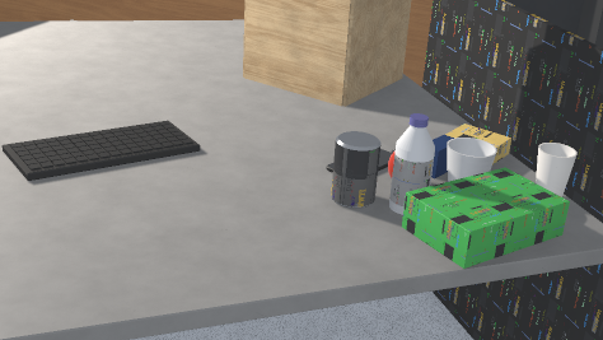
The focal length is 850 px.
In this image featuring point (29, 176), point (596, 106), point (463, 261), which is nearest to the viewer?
point (463, 261)

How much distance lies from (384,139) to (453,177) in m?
0.260

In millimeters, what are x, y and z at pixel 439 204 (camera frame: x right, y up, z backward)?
(211, -52, -1289)

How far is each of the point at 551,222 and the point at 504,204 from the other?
0.291 ft

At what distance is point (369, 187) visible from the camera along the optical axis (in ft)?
4.555

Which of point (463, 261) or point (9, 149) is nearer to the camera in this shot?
point (463, 261)

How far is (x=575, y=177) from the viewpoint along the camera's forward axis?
199.3 cm

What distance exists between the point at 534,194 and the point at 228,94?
0.765 m

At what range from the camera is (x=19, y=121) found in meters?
1.645

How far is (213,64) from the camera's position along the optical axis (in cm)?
204.1

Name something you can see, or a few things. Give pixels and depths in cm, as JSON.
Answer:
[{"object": "cup", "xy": [555, 166], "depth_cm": 142.3}, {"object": "keyboard", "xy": [98, 149], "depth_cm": 151.0}, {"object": "bottle", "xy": [411, 162], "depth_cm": 134.8}, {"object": "box", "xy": [484, 215], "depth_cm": 126.2}]

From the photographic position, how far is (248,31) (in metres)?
1.916

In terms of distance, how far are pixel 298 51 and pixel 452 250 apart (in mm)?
750

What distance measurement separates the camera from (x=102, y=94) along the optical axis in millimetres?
1804

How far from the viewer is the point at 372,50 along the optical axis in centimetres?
187.5

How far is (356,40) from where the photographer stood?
180.3cm

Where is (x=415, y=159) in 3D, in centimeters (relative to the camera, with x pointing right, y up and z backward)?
(18.1, 1.7, -134.6)
